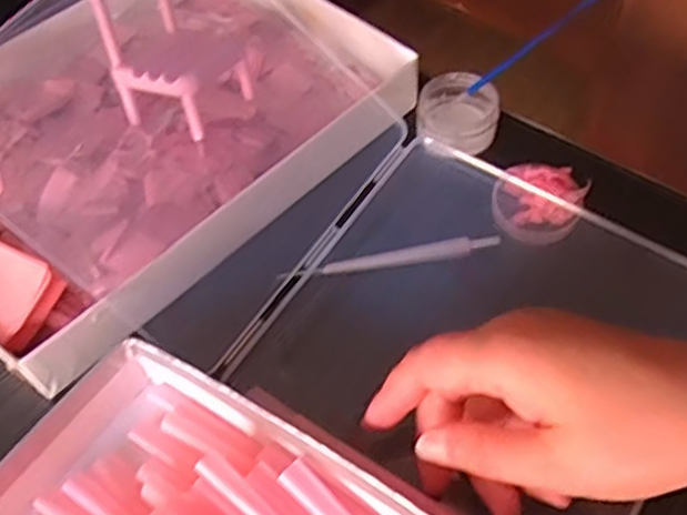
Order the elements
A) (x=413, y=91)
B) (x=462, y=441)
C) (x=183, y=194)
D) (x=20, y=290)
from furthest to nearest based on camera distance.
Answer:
1. (x=413, y=91)
2. (x=183, y=194)
3. (x=20, y=290)
4. (x=462, y=441)

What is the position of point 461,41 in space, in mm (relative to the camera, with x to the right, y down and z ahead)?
(152, -278, 903)

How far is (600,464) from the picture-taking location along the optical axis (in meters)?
0.256

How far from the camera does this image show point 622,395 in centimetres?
25.3

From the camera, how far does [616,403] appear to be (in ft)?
0.829

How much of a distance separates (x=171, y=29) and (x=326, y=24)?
112 mm

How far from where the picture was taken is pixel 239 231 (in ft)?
1.317

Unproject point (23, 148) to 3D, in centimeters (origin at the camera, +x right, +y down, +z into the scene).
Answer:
(-19.4, -6.6, 42.6)

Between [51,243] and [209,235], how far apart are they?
0.091 m

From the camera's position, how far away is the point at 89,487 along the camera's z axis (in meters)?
0.332

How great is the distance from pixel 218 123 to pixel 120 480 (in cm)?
22.3

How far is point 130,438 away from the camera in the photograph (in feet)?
1.131

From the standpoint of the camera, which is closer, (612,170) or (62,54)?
(612,170)

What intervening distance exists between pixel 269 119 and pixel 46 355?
211 millimetres

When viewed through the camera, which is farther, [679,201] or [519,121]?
[519,121]

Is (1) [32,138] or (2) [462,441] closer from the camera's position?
(2) [462,441]

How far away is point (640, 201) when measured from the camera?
0.442m

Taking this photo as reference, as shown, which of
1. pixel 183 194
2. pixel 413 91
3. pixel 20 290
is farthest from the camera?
pixel 413 91

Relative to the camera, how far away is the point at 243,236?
0.403 metres

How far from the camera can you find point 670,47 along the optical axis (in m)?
0.692

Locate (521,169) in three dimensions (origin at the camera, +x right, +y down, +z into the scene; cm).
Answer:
(10.7, -5.3, 42.3)

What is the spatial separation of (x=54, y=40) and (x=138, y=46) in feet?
0.211

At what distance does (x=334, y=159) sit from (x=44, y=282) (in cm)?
17.8
